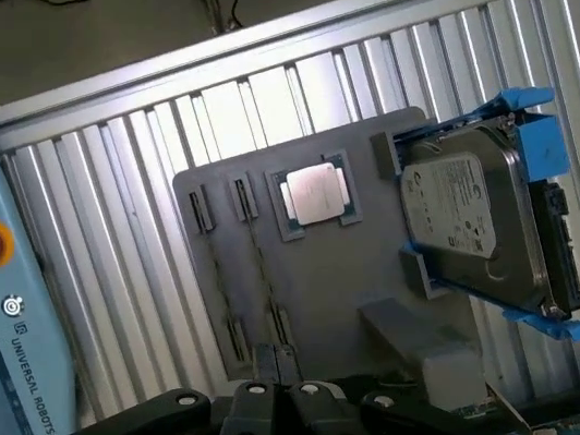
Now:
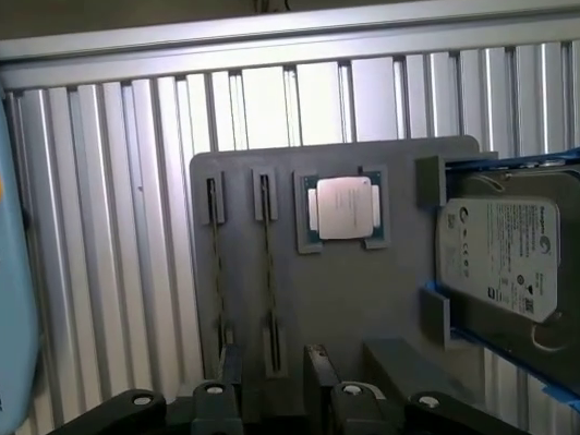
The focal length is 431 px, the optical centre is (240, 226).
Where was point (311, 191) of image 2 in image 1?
[283, 185]
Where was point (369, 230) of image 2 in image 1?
[341, 209]
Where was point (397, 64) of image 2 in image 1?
[337, 57]
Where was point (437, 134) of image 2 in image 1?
[386, 111]
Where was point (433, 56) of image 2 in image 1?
[367, 42]
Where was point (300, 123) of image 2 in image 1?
[262, 127]
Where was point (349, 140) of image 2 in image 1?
[308, 132]
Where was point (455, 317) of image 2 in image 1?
[432, 269]
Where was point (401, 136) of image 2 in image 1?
[355, 119]
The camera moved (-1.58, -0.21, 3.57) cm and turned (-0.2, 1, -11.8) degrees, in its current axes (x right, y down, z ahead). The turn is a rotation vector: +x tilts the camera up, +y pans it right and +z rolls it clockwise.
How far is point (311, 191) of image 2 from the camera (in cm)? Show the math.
Same point in image 1: (283, 185)
Lens distortion: small
With the camera's turn undone = (283, 185) rotated by (0.2, -1, 11.8) degrees = (283, 192)
Parallax in x = 283 - 311 = -28 px
Pixels from centre = 283 - 240 = 43 px
Depth = (focal length * move right - pixels from centre * move ahead) / parallax = (431 * (-1.58) - 43 * 3.57) / (-28) = (-680.98 - 153.51) / (-28) = -834.49 / (-28) = 29.8 cm
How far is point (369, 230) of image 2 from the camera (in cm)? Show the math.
Same point in image 1: (341, 209)
Lens distortion: small
With the camera's turn undone = (341, 209) rotated by (0.2, -1, 11.8) degrees = (335, 228)
Parallax in x = 335 - 369 = -34 px
Pixels from centre = 335 - 240 = 95 px
Depth = (focal length * move right - pixels from centre * move ahead) / parallax = (431 * (-1.58) - 95 * 3.57) / (-34) = (-680.98 - 339.15) / (-34) = -1020.13 / (-34) = 30.0 cm
